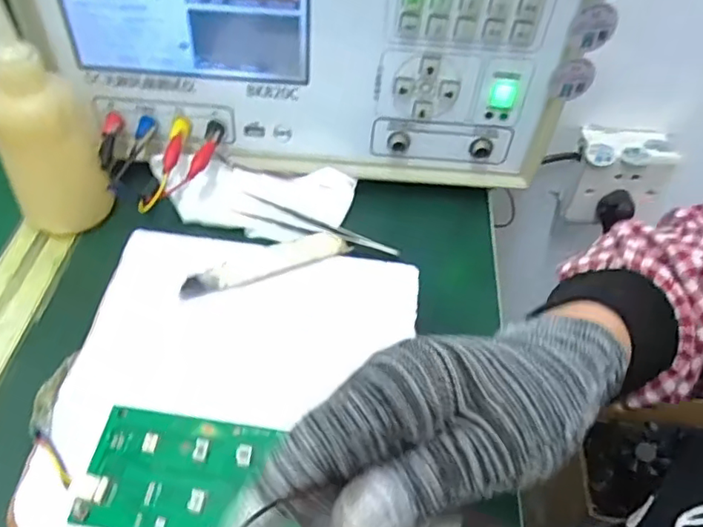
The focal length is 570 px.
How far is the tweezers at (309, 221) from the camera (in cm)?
39.7
